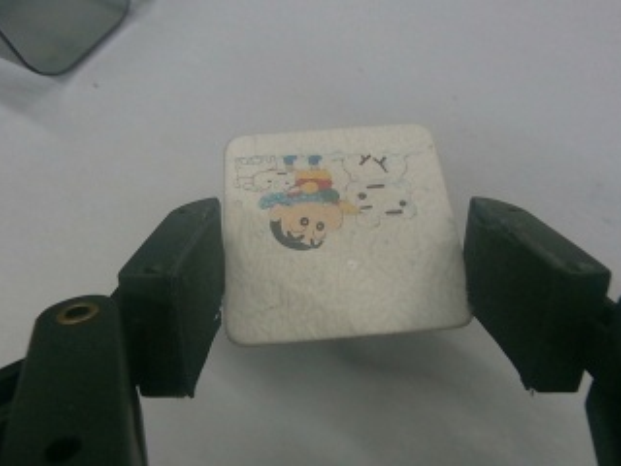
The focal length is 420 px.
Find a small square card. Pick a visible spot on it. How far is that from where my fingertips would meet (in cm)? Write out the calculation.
Where the fingertips would meet: pixel (347, 257), depth ≈ 11.2 cm
Small square card: pixel (340, 243), depth ≈ 9.4 cm
Forward = object depth − fingertip depth = 9.4 − 11.2 = -1.8 cm
Right of the fingertips ≈ -0.3 cm
Down from the fingertips ≈ -0.4 cm
Total distance = √(forward² + right² + down²) = √((-1.8)² + (-0.3)² + (-0.4)²) = 1.9 cm
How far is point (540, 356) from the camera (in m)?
0.07
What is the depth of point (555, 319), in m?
0.07
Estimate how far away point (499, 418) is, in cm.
11.1
